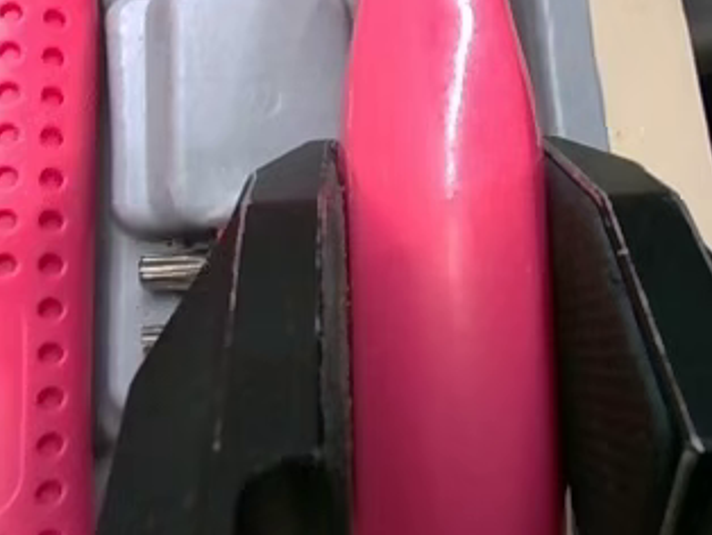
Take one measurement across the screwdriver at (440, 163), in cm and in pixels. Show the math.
Physical size ≈ 2.0 cm
Opposite edges: (341, 166), (542, 161)
Size in pixels = √((542 − 341)² + (166 − 161)²) = 201 px
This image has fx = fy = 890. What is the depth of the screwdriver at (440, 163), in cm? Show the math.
Depth = focal length × physical size ÷ size in pixels = 890 × 2.0 ÷ 201 = 8.9 cm
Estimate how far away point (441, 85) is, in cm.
8.7
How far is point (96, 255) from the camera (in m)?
0.101
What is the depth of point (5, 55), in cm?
9.6
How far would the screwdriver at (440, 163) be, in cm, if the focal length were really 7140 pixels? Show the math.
Depth = focal length × physical size ÷ size in pixels = 7140 × 2.0 ÷ 201 = 71.0 cm
